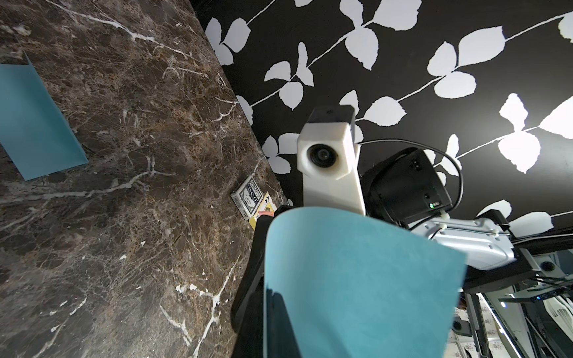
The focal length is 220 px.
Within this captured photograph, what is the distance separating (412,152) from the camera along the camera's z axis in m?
0.21

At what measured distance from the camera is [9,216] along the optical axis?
0.606 feet

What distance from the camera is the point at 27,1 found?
9.88 inches

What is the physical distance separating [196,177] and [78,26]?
26.9cm

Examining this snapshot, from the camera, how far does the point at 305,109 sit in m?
0.72

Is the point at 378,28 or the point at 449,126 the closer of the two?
the point at 378,28

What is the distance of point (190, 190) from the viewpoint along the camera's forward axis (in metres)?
0.39

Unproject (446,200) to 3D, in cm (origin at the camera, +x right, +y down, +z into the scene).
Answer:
(13.3, 1.7, 19.8)

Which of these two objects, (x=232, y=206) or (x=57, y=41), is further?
(x=232, y=206)

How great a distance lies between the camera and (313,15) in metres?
0.62

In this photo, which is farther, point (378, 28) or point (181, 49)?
point (378, 28)

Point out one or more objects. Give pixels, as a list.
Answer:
- paper (352, 293)

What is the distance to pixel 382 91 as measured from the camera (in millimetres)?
647

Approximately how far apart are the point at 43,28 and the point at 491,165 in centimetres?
95.7

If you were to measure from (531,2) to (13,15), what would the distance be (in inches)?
35.97

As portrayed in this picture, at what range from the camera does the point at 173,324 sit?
28.7 cm

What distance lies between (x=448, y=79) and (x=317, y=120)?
25.40 inches

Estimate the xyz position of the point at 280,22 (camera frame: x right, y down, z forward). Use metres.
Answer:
(-0.020, -0.430, 0.649)
